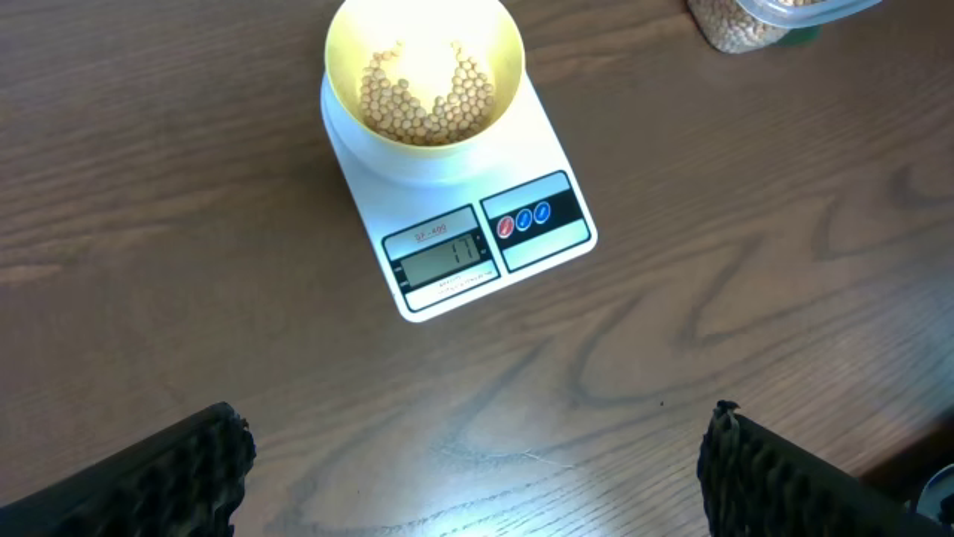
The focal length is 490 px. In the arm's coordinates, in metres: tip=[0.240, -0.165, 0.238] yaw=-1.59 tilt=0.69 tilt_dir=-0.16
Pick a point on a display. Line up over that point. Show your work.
Display: at (455, 254)
Where the gripper would land: (437, 395)
Error right in the picture: about 0.008 m
Error up in the picture: about 0.094 m
Picture right, in the arm's axes = (cos(yaw), sin(yaw)) = (cos(-1.59), sin(-1.59)) = (-0.019, -1.000)
Picture up, in the arm's axes = (-sin(yaw), cos(yaw)) = (1.000, -0.019)
Move = error right * picture right + error up * picture up = 0.008 * (-0.019, -1.000) + 0.094 * (1.000, -0.019) = (0.094, -0.010) m
Goal = tip + move = (0.240, -0.165) + (0.094, -0.010) = (0.334, -0.175) m
Distance to move = sqrt(0.094^2 + (-0.010)^2) = 0.095 m
Lined up to begin with (within 0.02 m)? 0.095 >= 0.02, so no
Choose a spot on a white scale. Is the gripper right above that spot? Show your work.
White scale: at (474, 215)
Where the gripper would land: (437, 395)
Error right in the picture: about 0.021 m
Error up in the picture: about 0.121 m
Picture right, in the arm's axes = (cos(yaw), sin(yaw)) = (cos(-1.59), sin(-1.59)) = (-0.019, -1.000)
Picture up, in the arm's axes = (-sin(yaw), cos(yaw)) = (1.000, -0.019)
Move = error right * picture right + error up * picture up = 0.021 * (-0.019, -1.000) + 0.121 * (1.000, -0.019) = (0.121, -0.023) m
Goal = tip + move = (0.240, -0.165) + (0.121, -0.023) = (0.361, -0.188) m
Distance to move = sqrt(0.121^2 + (-0.023)^2) = 0.123 m
Lined up (within 0.02 m)? 0.123 >= 0.02, so no
